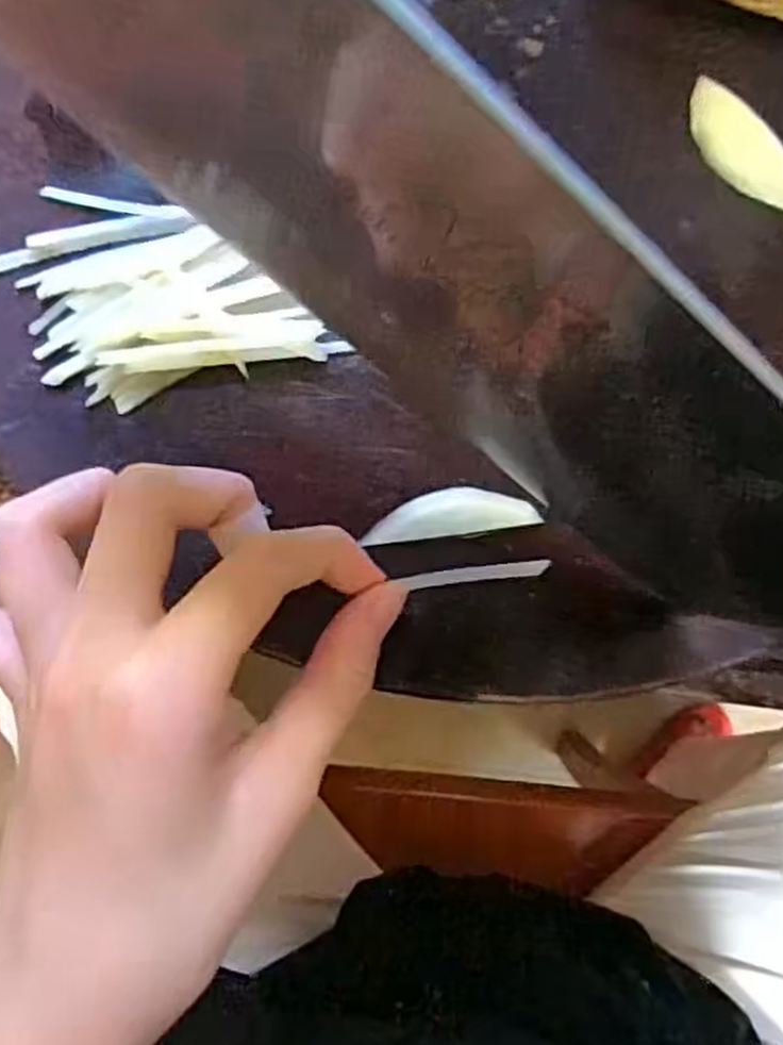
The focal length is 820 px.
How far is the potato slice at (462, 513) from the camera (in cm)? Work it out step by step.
Opposite edges: (360, 537), (544, 520)
Real size ≈ 4.8 cm
Size in pixels = sqrt((544 - 360)^2 + (537 - 520)^2) = 185 px
Depth = focal length * real size / size in pixels = 820 * 4.8 / 185 = 21.3 cm
